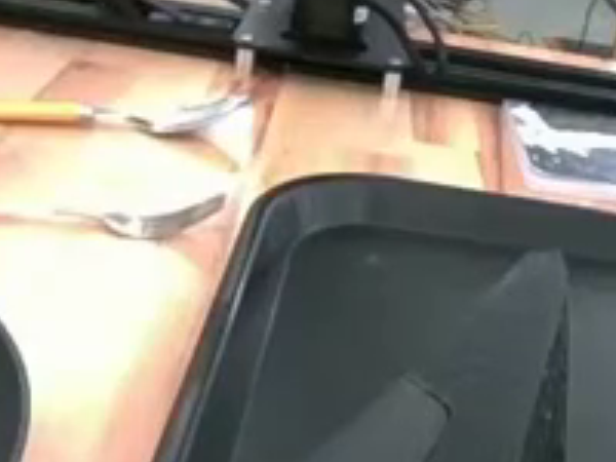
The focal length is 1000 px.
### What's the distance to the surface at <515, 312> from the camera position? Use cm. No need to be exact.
9 centimetres.

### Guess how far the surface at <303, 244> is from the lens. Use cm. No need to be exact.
52 centimetres.

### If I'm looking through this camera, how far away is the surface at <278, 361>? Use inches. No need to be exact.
17 inches.

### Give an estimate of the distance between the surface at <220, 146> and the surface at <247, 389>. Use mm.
243 millimetres.

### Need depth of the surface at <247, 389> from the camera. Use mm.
409 millimetres.

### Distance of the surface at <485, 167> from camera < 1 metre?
Yep.

